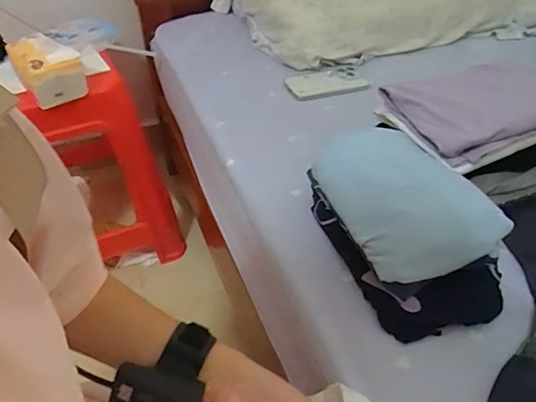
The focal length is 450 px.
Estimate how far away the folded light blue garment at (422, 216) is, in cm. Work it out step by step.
Opposite edges: (362, 129), (458, 269)
True span ≈ 19.6 cm
Span in pixels = √((458 − 362)² + (269 − 129)²) = 170 px
Depth = focal length × true span ÷ span in pixels = 450 × 19.6 ÷ 170 = 51.9 cm
